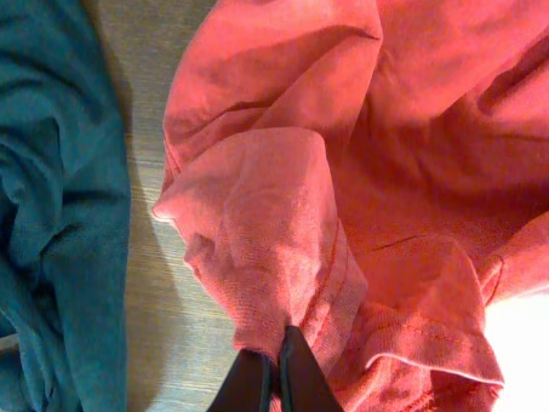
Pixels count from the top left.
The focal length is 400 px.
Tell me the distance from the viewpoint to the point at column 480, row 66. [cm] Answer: 22.2
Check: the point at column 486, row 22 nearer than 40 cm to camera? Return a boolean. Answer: true
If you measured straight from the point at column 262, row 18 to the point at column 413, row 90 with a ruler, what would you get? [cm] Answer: 9.6
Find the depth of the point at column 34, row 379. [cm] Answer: 25.1
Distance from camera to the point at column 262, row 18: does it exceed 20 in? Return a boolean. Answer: false
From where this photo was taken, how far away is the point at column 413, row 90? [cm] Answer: 22.8
